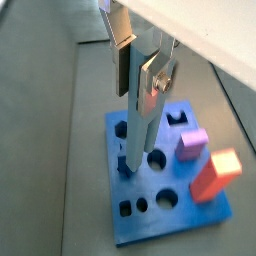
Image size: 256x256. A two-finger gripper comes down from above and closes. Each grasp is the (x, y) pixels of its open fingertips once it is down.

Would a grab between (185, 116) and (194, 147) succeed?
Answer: No

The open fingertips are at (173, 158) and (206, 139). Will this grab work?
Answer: Yes

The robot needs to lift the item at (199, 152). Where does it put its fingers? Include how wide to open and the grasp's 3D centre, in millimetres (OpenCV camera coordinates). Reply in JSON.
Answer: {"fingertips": [[188, 131], [196, 164]], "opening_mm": 62, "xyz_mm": [144, 29, 335]}

